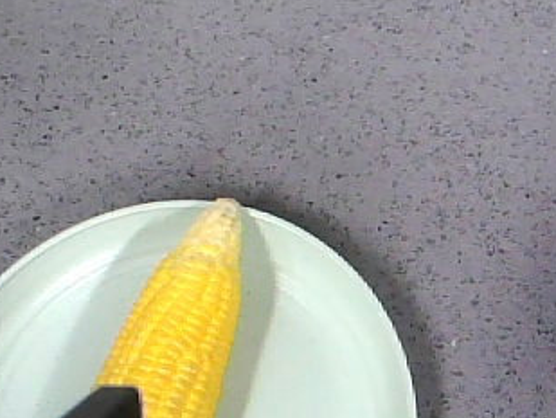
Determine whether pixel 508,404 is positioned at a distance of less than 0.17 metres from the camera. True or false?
false
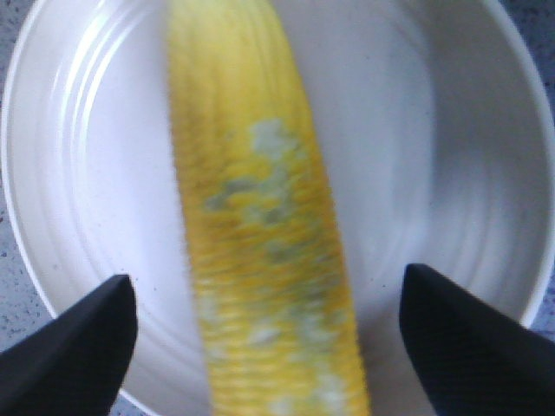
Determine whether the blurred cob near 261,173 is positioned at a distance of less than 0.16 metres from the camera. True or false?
true
